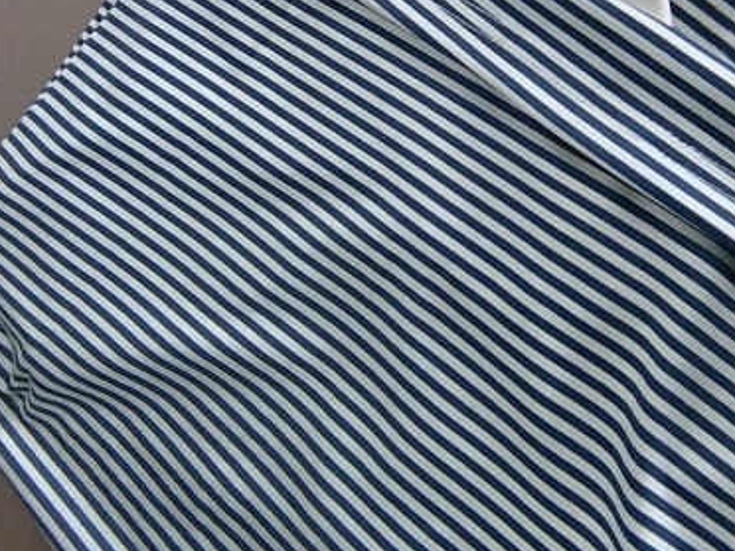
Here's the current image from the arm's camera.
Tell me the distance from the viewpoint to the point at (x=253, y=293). Depth: 12.8 in.
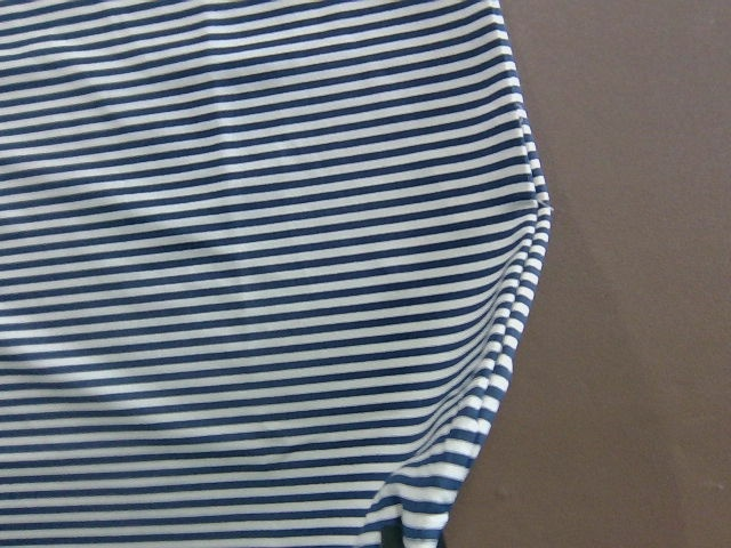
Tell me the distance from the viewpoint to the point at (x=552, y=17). Depth: 7.9 in.
